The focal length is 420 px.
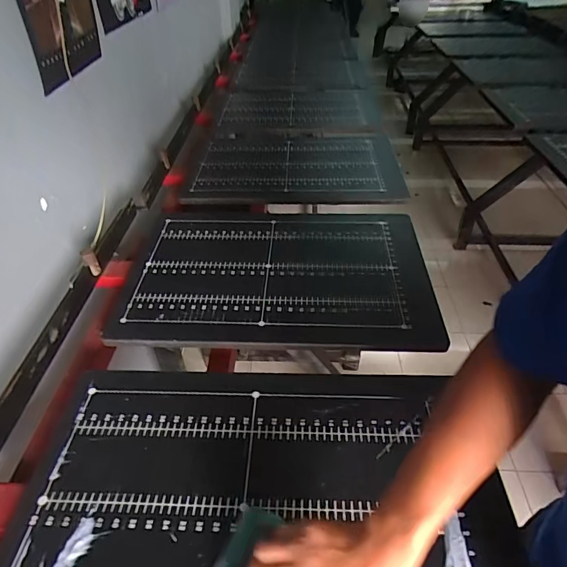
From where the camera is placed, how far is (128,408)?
62.5 cm

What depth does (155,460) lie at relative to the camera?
0.56 metres

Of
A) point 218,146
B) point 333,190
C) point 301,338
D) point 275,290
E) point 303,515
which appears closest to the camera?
point 303,515

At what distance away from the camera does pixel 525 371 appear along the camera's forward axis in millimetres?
384

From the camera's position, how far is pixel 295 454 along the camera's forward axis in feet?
1.86

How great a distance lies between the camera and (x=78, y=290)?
2.682 ft

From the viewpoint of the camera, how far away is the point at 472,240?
2.53 meters

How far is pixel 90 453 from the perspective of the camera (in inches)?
22.38

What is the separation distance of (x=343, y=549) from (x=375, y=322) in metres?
0.43

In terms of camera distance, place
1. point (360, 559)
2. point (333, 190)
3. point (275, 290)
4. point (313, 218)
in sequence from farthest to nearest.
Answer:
point (333, 190)
point (313, 218)
point (275, 290)
point (360, 559)

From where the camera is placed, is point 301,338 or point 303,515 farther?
point 301,338

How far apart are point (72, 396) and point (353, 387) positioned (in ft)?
1.44

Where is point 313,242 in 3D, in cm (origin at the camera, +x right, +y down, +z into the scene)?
(6.7, -9.4, 95.1)

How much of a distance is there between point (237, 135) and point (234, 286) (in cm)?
86.1

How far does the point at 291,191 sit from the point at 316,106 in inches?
32.63

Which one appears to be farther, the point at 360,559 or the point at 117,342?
the point at 117,342

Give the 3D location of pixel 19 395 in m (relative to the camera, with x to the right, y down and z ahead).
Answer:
(-0.400, 0.170, 0.639)

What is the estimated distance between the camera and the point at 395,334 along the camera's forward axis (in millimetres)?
725

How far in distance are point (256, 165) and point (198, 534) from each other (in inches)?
39.82

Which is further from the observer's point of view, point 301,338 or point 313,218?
point 313,218

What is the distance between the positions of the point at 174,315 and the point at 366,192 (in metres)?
0.63

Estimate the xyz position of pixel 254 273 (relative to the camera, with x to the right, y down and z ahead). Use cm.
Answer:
(-6.0, -2.0, 86.6)

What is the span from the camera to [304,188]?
3.820 feet
